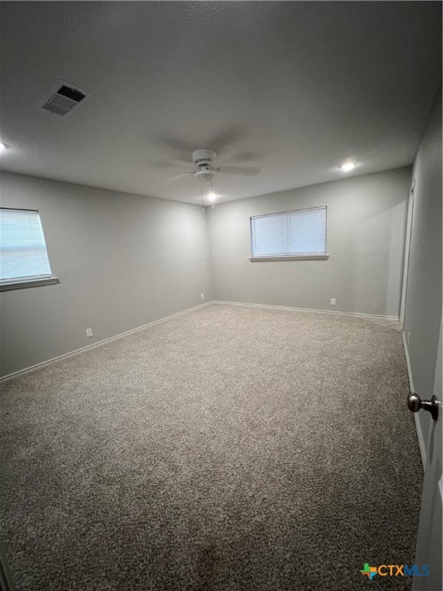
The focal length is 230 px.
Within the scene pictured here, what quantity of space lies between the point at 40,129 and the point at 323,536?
3157 mm

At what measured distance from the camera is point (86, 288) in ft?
11.3

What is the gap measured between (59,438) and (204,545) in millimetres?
1393

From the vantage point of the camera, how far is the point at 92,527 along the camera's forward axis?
1187 millimetres

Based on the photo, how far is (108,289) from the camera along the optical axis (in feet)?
12.2

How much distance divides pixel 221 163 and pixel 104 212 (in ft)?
6.60

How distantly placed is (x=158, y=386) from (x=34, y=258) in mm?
2305

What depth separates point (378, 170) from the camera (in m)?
3.48

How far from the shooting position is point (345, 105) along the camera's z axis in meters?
1.73

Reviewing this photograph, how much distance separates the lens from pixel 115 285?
3.81 m

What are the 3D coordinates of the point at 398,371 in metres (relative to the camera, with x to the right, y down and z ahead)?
(1.80, 0.77, 2.36)

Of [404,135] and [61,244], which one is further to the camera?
[61,244]

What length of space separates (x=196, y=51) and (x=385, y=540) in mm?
2550

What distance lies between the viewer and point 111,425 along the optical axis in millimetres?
1895

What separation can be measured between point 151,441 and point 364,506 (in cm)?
136

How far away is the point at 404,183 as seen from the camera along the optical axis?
11.1 feet

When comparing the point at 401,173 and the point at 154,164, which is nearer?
the point at 154,164

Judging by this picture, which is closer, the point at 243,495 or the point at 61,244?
the point at 243,495

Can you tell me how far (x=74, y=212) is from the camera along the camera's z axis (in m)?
3.24

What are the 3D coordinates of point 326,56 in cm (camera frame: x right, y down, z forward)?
(58, -132, 127)

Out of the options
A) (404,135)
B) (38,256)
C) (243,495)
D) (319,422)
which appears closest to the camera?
(243,495)

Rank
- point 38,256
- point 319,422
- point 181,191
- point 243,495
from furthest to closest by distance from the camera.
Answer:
1. point 181,191
2. point 38,256
3. point 319,422
4. point 243,495

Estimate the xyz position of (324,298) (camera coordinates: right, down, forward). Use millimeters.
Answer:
(1942, 51, 4363)
